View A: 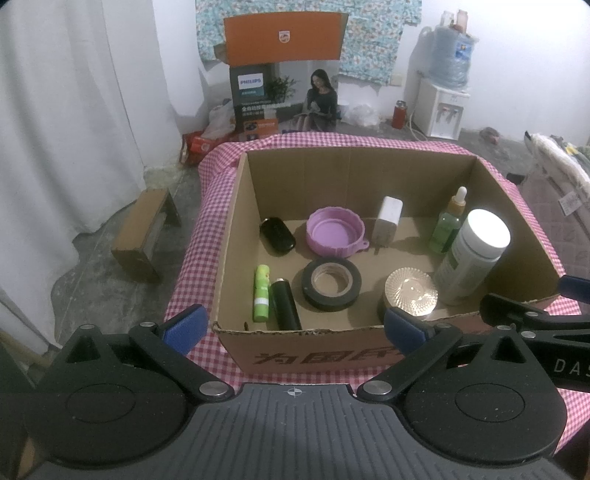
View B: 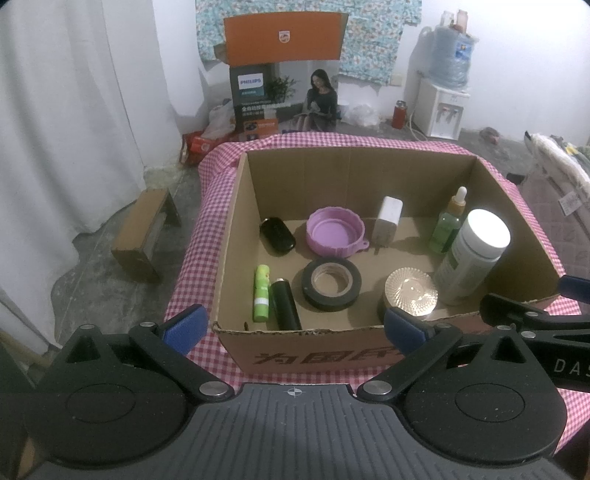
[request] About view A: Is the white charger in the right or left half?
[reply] right
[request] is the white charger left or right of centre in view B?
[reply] right
